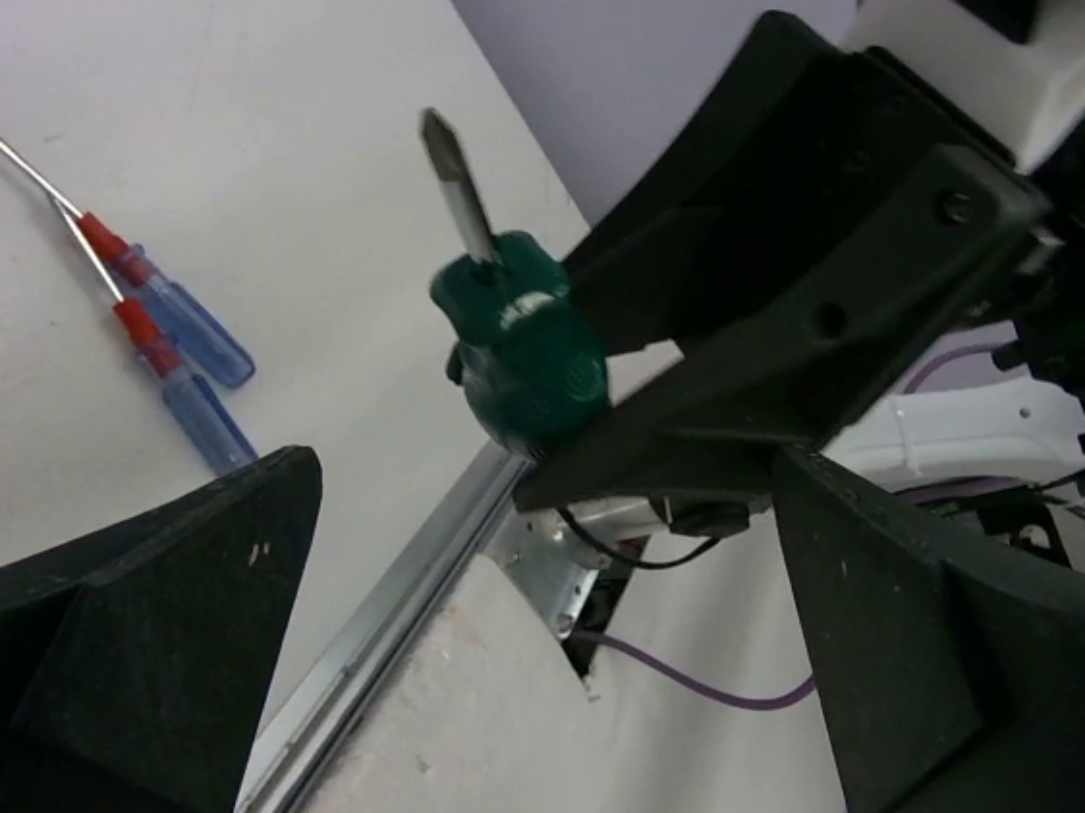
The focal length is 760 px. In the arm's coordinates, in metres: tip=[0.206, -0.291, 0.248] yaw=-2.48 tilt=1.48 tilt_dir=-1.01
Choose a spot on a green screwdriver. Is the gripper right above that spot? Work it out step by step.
Green screwdriver: pixel (535, 383)
Where the gripper would land: (64, 646)
Gap right in the image ≈ 0.000 m
Gap up in the image ≈ 0.020 m
Image right, in the arm's axes = (cos(yaw), sin(yaw)) = (cos(-2.48), sin(-2.48)) = (-0.789, -0.614)
Image up, in the arm's axes = (-sin(yaw), cos(yaw)) = (0.614, -0.789)
Move = gap right * image right + gap up * image up = 0.000 * (-0.789, -0.614) + 0.020 * (0.614, -0.789) = (0.012, -0.016) m
Target = tip + move = (0.206, -0.291) + (0.012, -0.016) = (0.218, -0.307) m
Length of the move = sqrt(0.012^2 + (-0.016)^2) = 0.02000 m
Lined up (within 0.02 m)? 0.02000 >= 0.02, so no
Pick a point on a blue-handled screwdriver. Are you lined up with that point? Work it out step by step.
Blue-handled screwdriver: pixel (184, 319)
Where the gripper would land: (64, 646)
Gap right in the image ≈ -0.001 m
Gap up in the image ≈ 0.152 m
Image right, in the arm's axes = (cos(yaw), sin(yaw)) = (cos(-2.48), sin(-2.48)) = (-0.789, -0.614)
Image up, in the arm's axes = (-sin(yaw), cos(yaw)) = (0.614, -0.789)
Move = gap right * image right + gap up * image up = -0.001 * (-0.789, -0.614) + 0.152 * (0.614, -0.789) = (0.094, -0.119) m
Target = tip + move = (0.206, -0.291) + (0.094, -0.119) = (0.300, -0.410) m
Length of the move = sqrt(0.094^2 + (-0.119)^2) = 0.152 m
Lined up (within 0.02 m)? 0.152 >= 0.02, so no
